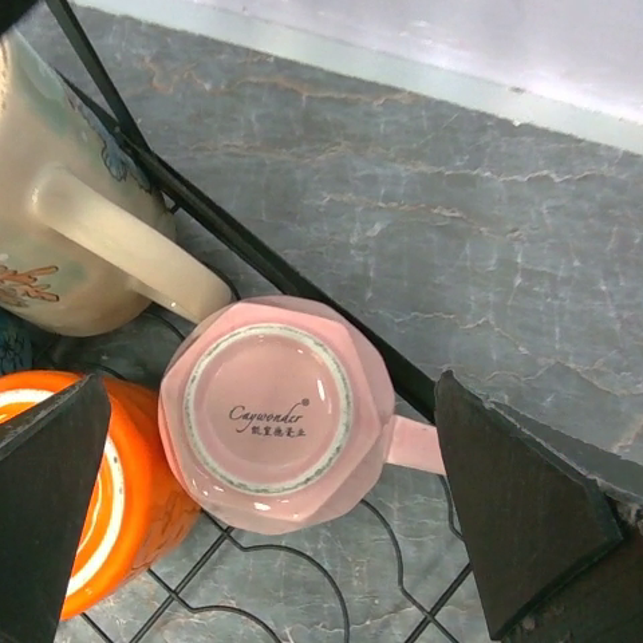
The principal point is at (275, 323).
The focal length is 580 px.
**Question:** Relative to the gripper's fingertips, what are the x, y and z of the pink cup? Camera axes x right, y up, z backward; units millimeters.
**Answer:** [4, -15, -13]

